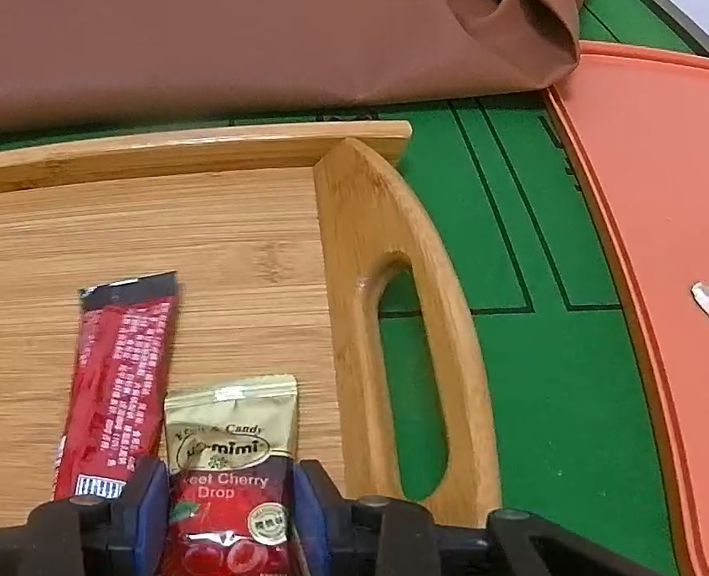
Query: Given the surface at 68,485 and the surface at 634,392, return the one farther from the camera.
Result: the surface at 634,392
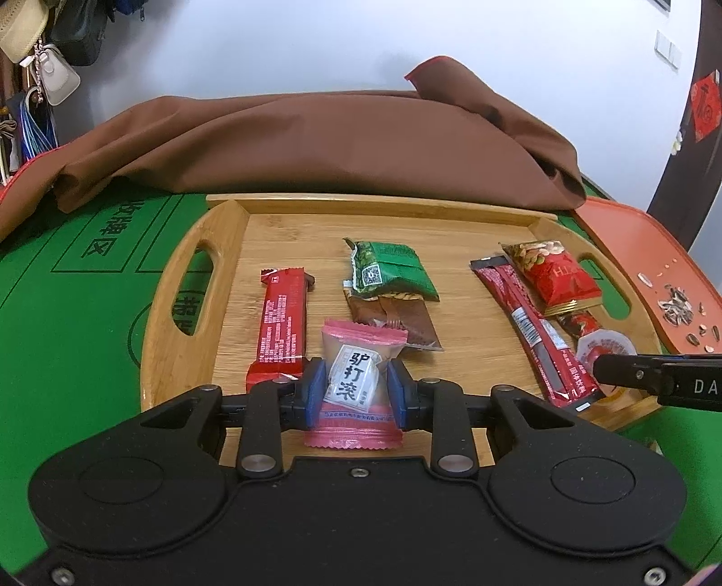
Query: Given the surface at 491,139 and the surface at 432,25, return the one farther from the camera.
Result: the surface at 432,25
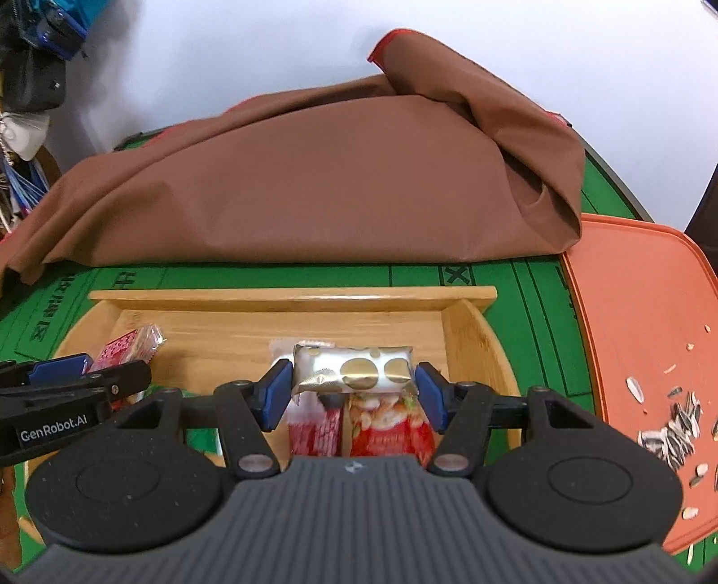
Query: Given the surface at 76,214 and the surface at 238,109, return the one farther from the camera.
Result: the surface at 238,109
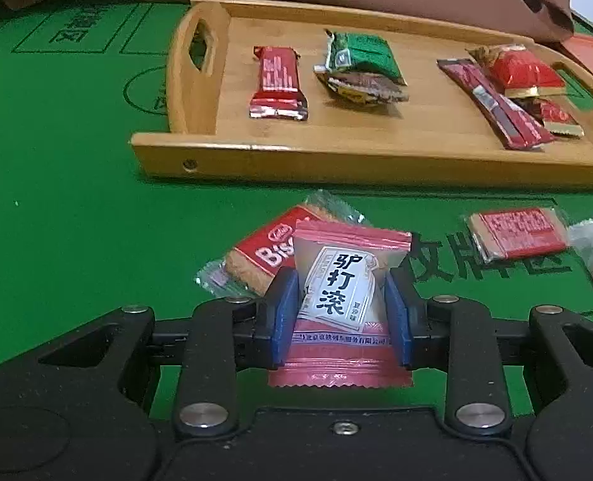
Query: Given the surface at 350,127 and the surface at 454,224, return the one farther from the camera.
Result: the surface at 350,127
